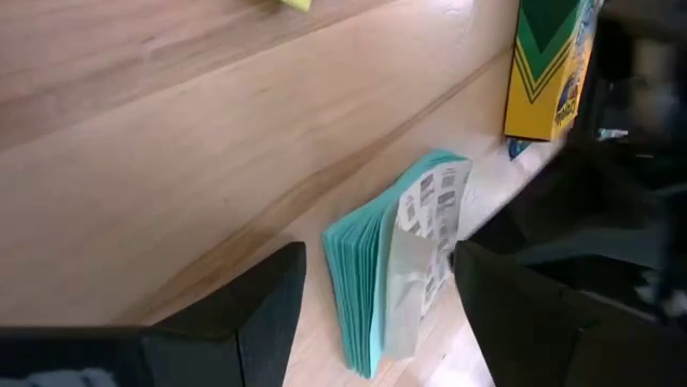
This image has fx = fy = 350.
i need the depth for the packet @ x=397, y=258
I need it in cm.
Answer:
12.8 centimetres
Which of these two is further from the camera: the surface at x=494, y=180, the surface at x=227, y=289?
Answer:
the surface at x=494, y=180
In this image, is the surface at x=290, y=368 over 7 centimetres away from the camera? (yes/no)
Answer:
yes
